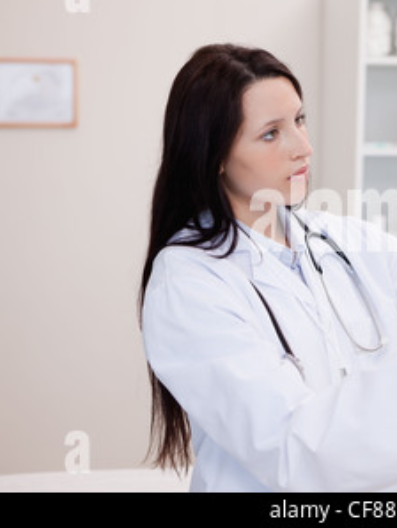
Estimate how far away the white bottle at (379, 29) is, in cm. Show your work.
Edges: (379, 2), (378, 57)
Physical size: about 18.0 cm
Apparent size = sqrt((379 - 378)^2 + (57 - 2)^2) = 55 px
Focal length: about 1020 px
Distance from the camera = focal length * physical size / apparent size = 1020 * 18.0 / 55 = 333.8 cm
